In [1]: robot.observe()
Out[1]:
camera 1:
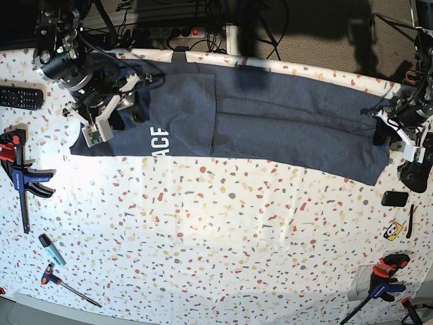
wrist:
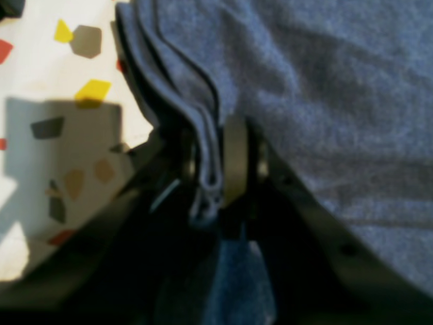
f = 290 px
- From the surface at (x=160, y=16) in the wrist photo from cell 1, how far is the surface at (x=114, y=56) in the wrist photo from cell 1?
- ~1.0 inches
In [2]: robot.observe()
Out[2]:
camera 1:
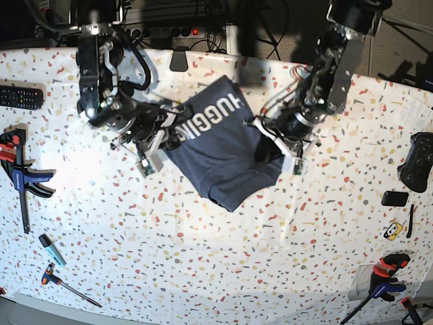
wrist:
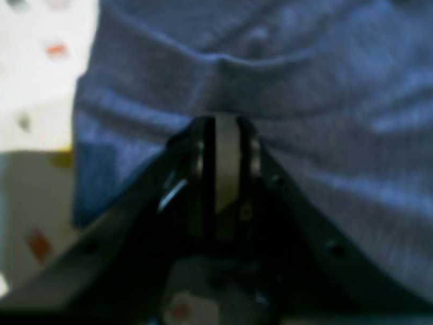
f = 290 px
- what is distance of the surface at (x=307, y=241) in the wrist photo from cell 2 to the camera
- ~2.6 inches
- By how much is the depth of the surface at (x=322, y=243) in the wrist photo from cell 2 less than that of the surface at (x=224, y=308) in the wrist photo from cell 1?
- 1.5 inches
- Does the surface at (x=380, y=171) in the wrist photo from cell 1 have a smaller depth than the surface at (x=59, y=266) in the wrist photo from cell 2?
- no
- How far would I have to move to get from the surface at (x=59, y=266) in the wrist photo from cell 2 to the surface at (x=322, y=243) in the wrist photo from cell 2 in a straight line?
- ~2.2 inches
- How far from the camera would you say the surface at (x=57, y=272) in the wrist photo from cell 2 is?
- ~2.3 inches
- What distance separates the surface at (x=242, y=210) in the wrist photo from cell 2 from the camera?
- ~3.9 inches
